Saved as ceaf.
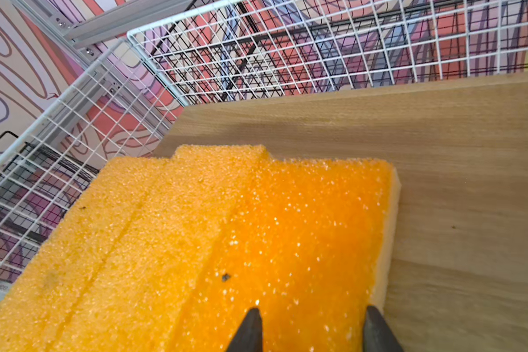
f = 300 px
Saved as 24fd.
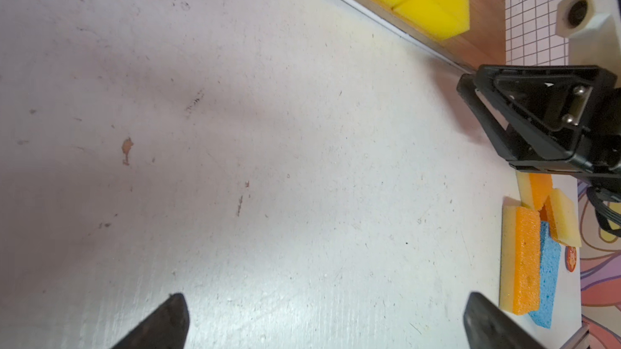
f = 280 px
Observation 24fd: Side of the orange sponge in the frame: right.
